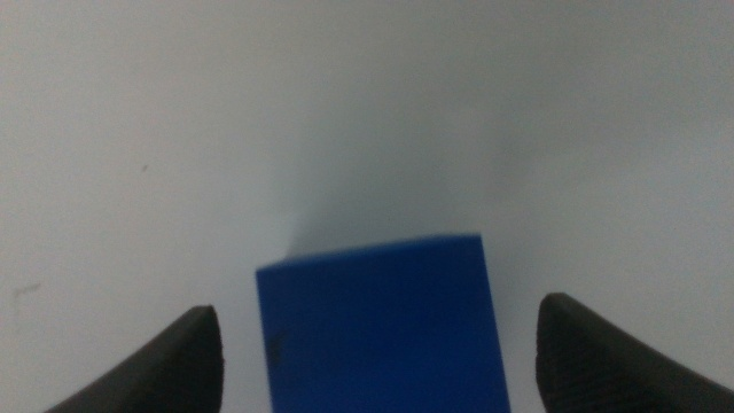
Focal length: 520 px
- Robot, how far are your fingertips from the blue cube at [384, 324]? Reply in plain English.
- Straight-line range from the fingertips to the blue cube at [384, 324]: 0.004 m.
